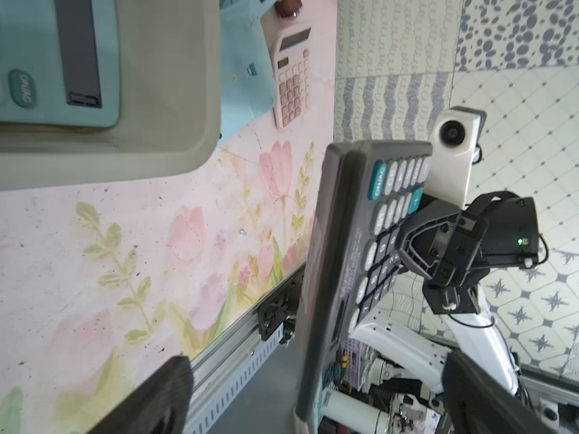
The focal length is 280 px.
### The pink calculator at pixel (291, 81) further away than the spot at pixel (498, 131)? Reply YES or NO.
NO

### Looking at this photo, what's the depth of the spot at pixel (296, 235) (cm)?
~60.0 centimeters

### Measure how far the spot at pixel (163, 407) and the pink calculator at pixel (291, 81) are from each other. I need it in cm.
~46.4 centimeters

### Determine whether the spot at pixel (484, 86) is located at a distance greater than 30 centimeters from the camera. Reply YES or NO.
YES

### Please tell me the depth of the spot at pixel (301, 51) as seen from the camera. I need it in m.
~0.467 meters

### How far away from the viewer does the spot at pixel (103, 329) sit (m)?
~0.292 meters

